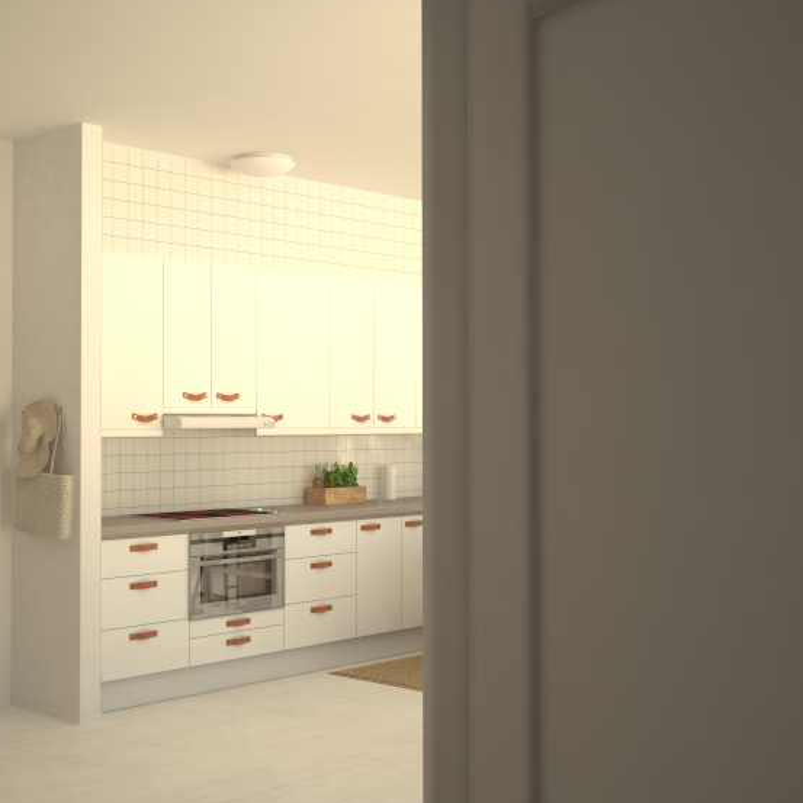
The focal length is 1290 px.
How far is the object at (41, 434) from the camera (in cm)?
637.0
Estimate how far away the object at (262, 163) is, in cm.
707.6
